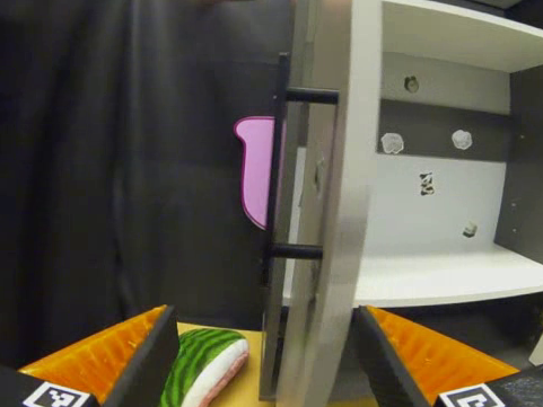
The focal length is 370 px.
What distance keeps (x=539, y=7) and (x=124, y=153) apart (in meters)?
0.972

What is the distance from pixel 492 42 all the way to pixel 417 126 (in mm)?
241

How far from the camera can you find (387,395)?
0.103 meters

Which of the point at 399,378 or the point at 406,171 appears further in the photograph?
the point at 406,171

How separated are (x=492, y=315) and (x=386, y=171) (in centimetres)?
45.8

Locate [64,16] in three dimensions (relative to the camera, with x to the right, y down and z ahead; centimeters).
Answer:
(-36.3, -35.3, 46.8)

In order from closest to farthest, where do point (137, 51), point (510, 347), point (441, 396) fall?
point (441, 396)
point (510, 347)
point (137, 51)

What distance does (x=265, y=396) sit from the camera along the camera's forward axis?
0.438 metres

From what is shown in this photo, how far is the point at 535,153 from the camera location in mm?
561

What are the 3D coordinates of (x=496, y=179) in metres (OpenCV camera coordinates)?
(0.486, -0.042, 0.673)

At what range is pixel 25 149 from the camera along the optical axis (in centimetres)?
45.8

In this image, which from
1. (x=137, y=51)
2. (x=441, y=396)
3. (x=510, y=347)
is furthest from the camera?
(x=137, y=51)

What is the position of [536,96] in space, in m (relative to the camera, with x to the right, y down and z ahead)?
(0.523, -0.215, 0.536)

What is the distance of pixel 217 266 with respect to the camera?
0.862 meters

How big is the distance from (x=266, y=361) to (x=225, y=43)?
0.712 metres

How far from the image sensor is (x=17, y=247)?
46.2cm

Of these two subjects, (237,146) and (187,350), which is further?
(237,146)

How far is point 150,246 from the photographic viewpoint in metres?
0.839

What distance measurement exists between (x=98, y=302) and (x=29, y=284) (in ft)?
0.885

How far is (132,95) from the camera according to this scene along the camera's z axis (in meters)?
0.744

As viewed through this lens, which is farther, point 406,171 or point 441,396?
point 406,171

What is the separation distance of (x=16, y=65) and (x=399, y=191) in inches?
27.88

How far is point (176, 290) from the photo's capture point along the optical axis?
0.876 m
